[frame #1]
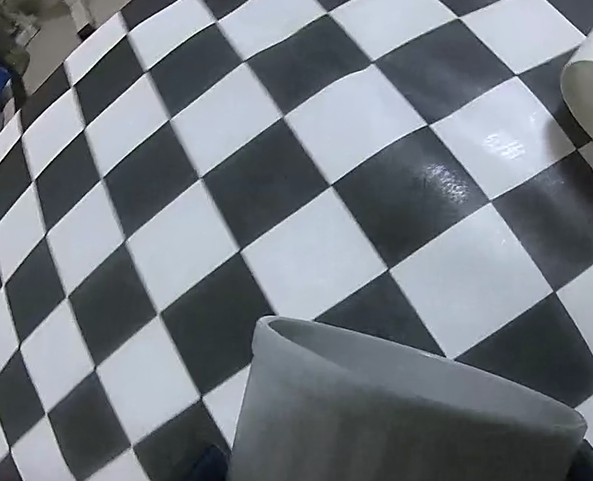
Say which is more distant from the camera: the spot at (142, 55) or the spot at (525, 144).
the spot at (142, 55)
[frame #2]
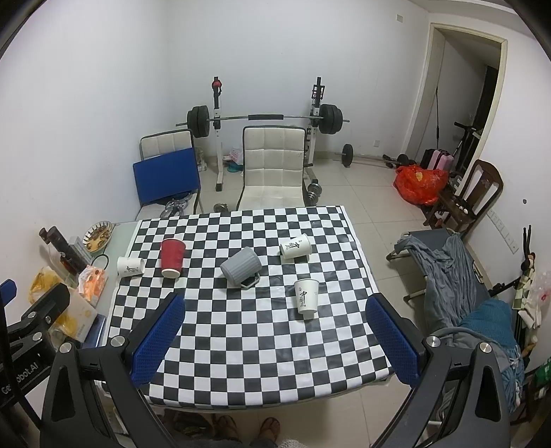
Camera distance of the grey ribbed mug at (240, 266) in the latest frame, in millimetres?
Roughly 614 mm from the viewpoint.
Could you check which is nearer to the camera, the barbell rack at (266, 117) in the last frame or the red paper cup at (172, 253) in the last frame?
I'd say the red paper cup.
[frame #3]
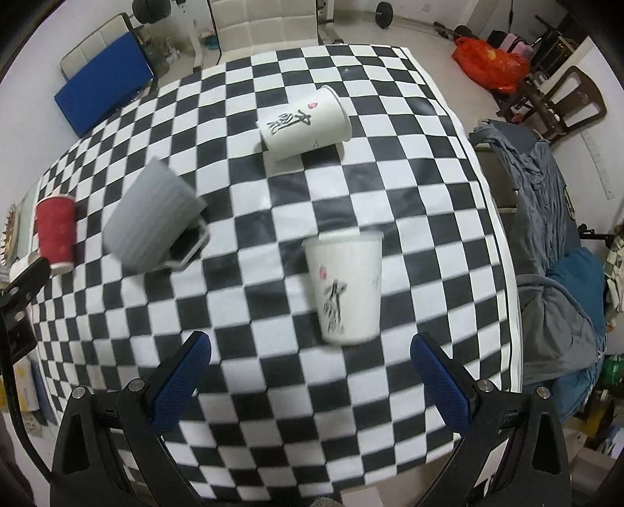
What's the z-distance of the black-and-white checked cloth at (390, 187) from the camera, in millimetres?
267 mm.
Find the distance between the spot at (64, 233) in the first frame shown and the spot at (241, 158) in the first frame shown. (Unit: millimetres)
102 mm
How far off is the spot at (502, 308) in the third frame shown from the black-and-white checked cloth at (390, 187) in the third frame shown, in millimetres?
Estimated: 228 mm.
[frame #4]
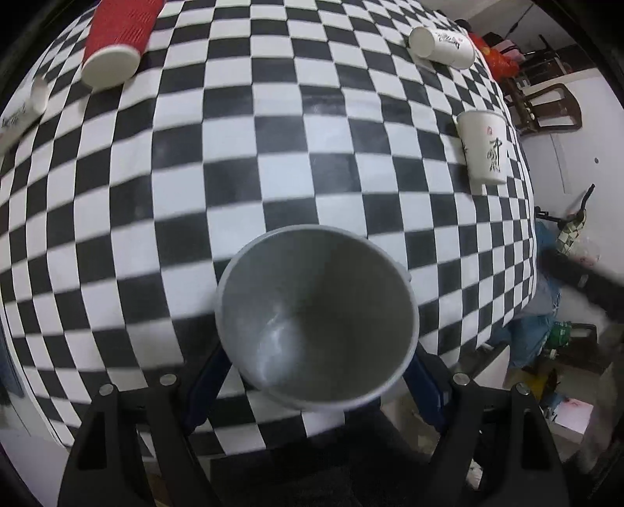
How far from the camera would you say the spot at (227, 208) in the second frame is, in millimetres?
About 1957 mm.
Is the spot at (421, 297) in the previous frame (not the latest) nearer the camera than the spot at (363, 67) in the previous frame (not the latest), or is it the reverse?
The closer one is the spot at (421, 297) in the previous frame (not the latest).
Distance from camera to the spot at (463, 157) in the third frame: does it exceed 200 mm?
yep
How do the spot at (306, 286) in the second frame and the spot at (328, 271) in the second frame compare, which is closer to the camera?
That would be the spot at (306, 286) in the second frame.
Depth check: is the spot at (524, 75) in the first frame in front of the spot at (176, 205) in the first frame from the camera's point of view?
yep
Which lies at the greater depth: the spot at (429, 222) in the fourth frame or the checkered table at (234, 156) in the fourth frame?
I think the spot at (429, 222) in the fourth frame.
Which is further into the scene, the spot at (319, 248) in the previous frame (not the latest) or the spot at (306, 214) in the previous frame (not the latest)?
My answer is the spot at (306, 214) in the previous frame (not the latest).
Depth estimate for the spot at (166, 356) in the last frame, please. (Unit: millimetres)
Depth: 156 mm.
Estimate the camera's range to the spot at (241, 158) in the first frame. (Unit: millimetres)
About 191 mm.
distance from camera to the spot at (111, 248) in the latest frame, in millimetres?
138 mm, roughly.
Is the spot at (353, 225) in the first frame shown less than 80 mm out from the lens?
nope
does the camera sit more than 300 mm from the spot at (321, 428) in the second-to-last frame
nope
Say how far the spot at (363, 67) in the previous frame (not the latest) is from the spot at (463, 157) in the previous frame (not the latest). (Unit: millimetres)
218 mm or so.
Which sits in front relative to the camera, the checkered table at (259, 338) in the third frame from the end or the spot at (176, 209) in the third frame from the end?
It's the checkered table at (259, 338) in the third frame from the end.
